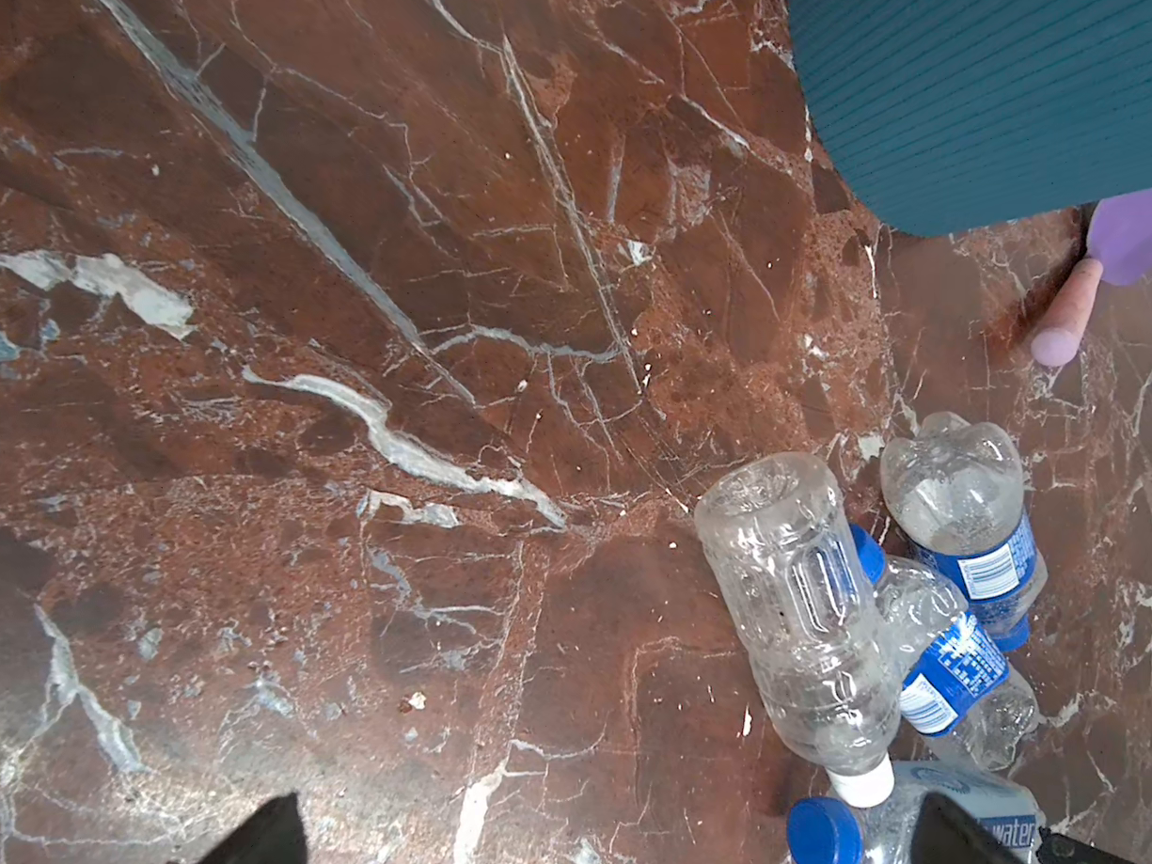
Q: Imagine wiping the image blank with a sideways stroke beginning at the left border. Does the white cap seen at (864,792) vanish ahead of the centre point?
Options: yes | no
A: no
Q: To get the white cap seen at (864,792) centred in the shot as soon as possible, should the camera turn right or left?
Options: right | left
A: right
